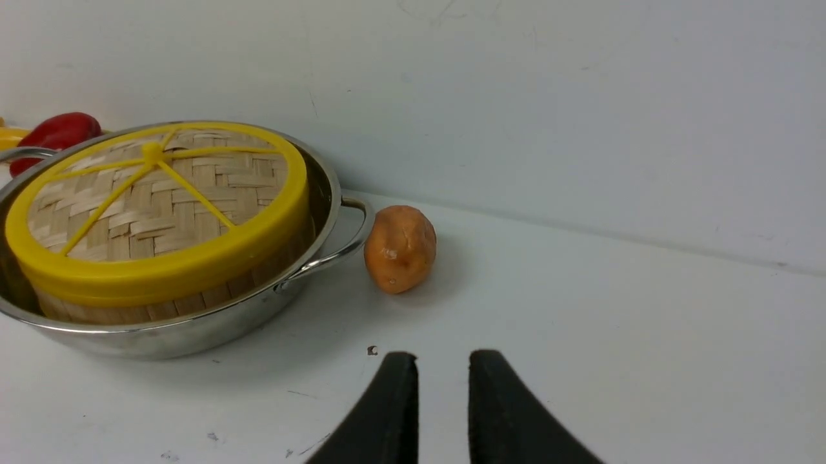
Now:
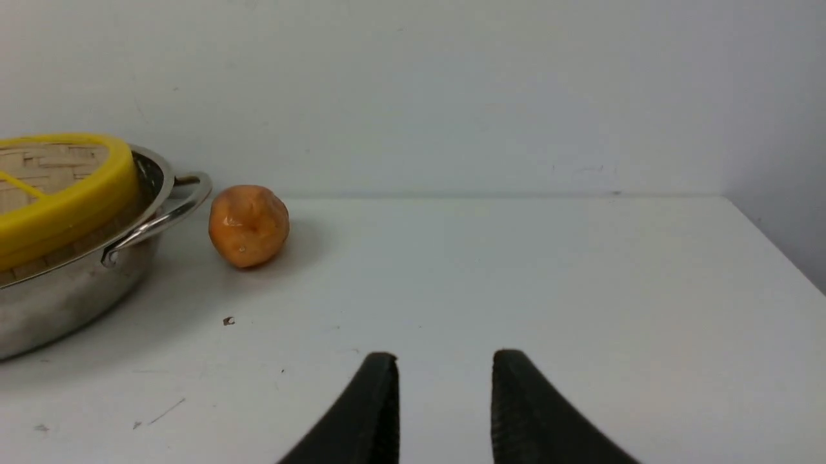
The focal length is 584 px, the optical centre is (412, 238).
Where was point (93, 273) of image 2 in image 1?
[265, 299]
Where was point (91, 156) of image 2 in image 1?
[272, 173]
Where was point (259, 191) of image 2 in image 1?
[415, 222]
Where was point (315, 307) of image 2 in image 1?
[449, 354]
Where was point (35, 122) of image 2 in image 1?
[219, 95]
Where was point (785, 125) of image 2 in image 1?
out of view
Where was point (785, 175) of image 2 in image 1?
out of view
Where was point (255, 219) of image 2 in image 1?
[408, 255]
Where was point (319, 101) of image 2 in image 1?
[482, 119]
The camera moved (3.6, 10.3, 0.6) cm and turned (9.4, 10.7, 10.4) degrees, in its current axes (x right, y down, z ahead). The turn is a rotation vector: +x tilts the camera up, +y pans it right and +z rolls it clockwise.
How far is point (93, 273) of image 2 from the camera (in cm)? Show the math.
Same point in image 1: (265, 299)
Lens distortion: small
Corrected for the turn = (265, 299) rotated by (-9.4, -10.7, -10.4) degrees = (159, 445)
Disparity in y = 445 - 273 = 172 px
Pixels from centre = 445 - 238 = 207 px
Depth = (focal length * move down - pixels from centre * move ahead) / disparity = (584 * 10.3 - 207 * 0.6) / 172 = (6015.2 - 124.2) / 172 = 5891 / 172 = 34.2 cm
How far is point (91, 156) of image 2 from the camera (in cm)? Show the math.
Same point in image 1: (272, 173)
Lens distortion: small
Corrected for the turn = (272, 173) rotated by (-9.4, -10.7, -10.4) degrees = (149, 306)
Disparity in y = 306 - 156 = 150 px
Pixels from centre = 306 - 238 = 68 px
Depth = (focal length * move down - pixels from centre * move ahead) / disparity = (584 * 10.3 - 68 * 0.6) / 150 = (6015.2 - 40.8) / 150 = 5974.4 / 150 = 39.8 cm
